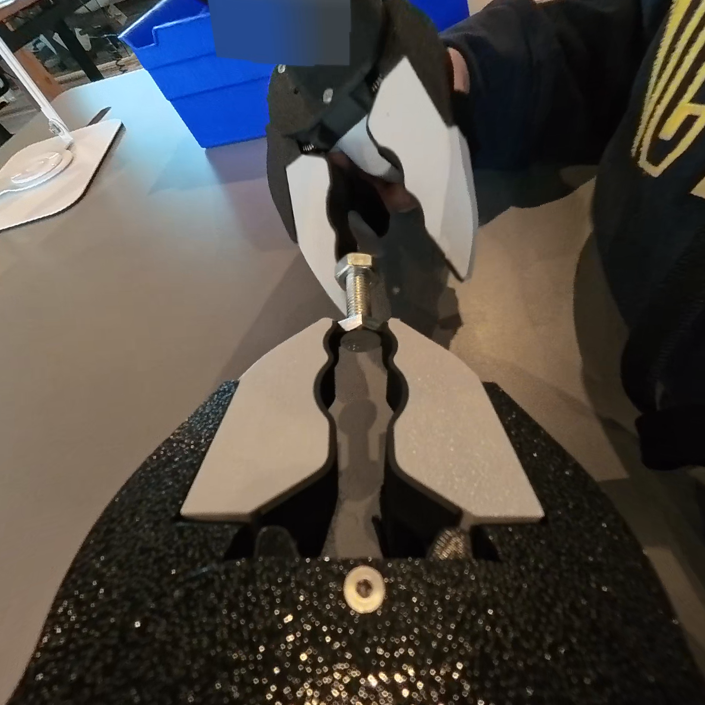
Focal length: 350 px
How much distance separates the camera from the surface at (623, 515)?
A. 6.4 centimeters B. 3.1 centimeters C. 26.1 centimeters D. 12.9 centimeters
D
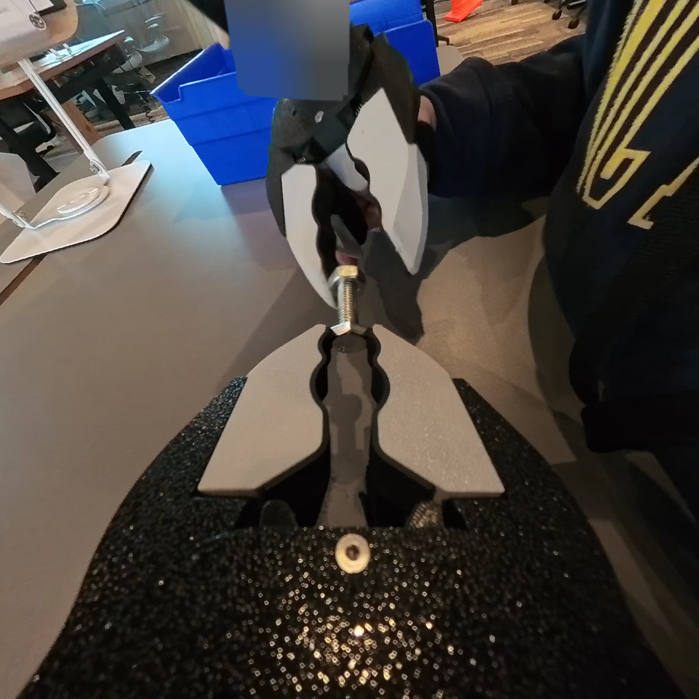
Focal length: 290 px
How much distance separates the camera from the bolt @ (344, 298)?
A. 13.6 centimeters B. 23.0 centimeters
A
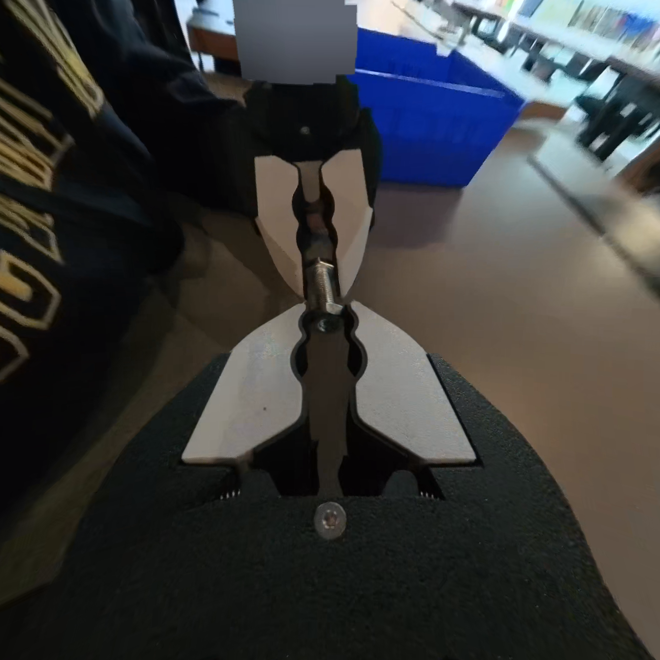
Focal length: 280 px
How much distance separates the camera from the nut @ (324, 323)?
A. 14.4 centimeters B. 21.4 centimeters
A
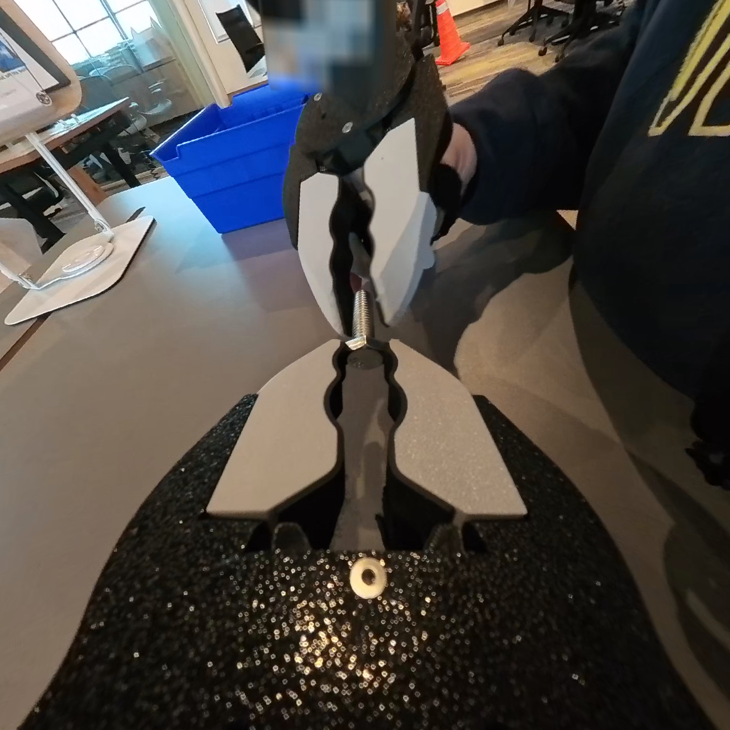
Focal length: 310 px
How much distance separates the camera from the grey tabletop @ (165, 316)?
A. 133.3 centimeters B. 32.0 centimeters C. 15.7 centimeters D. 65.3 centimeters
B
